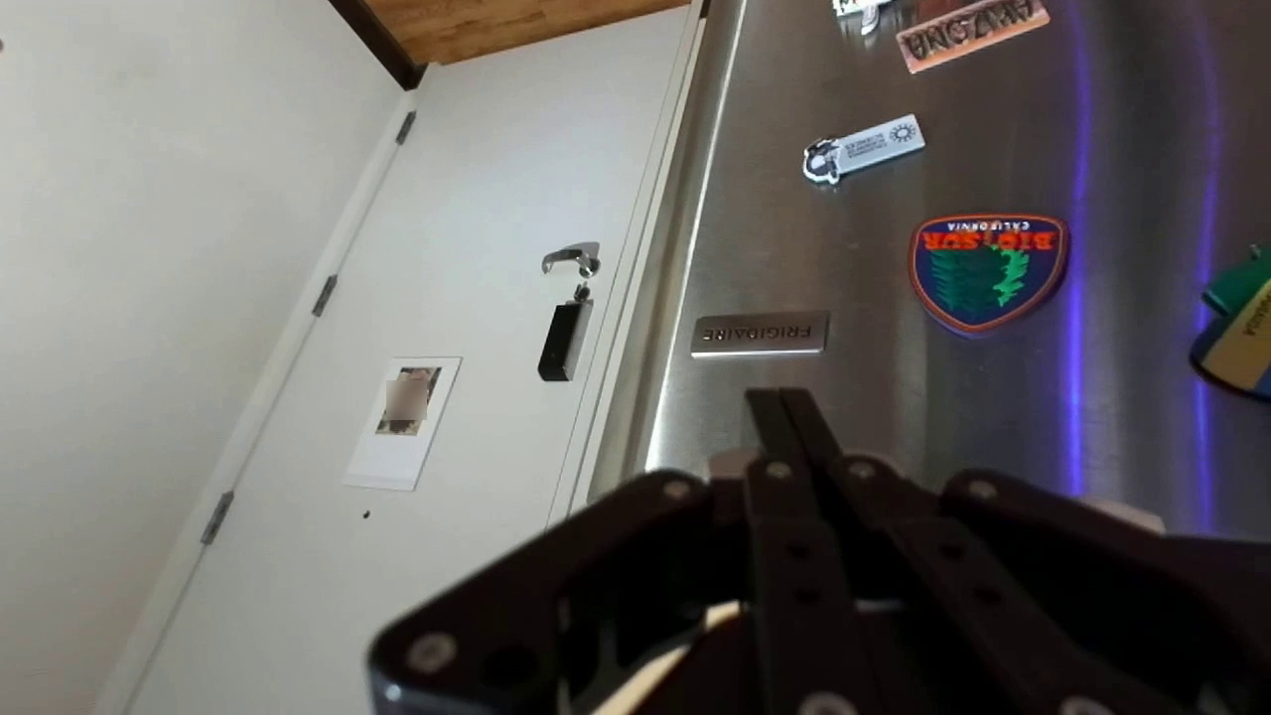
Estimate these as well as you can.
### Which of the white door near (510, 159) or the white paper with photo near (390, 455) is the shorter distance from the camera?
The white paper with photo.

